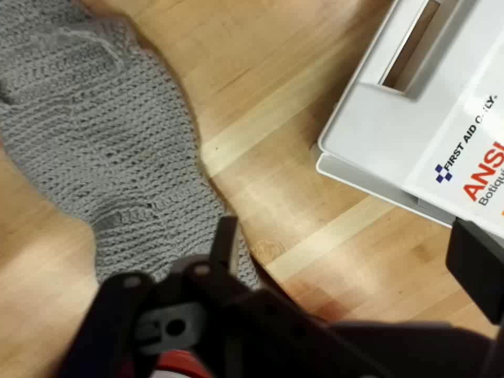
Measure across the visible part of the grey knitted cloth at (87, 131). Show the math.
True size ≈ 14.3 cm
Endpoints: (31, 182), (161, 65)
Size in the image = √((161 - 31)² + (182 - 65)²) = 175 px
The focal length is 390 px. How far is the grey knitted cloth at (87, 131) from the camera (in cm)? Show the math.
Distance from the camera = focal length × true size / size in the image = 390 × 14.3 / 175 = 31.9 cm
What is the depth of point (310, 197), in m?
0.362
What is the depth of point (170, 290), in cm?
11.2
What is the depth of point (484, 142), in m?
0.277
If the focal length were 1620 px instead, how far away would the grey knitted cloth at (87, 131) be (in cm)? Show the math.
Distance from the camera = focal length × true size / size in the image = 1620 × 14.3 / 175 = 132.4 cm
